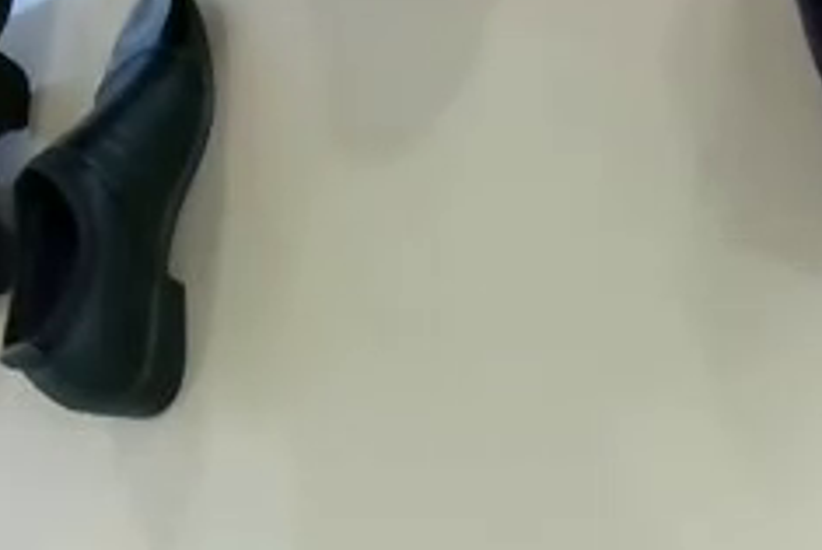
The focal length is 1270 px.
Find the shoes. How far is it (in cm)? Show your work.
Location: (113, 197)
Opposite edges: (15, 182), (182, 201)
Size in pixels = √((182 - 15)² + (201 - 182)²) = 168 px
Actual size ≈ 9.2 cm
Depth = focal length × actual size / size in pixels = 1270 × 9.2 / 168 = 69.5 cm
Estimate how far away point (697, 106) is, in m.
0.541
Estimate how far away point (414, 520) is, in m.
0.590
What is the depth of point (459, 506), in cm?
57.6
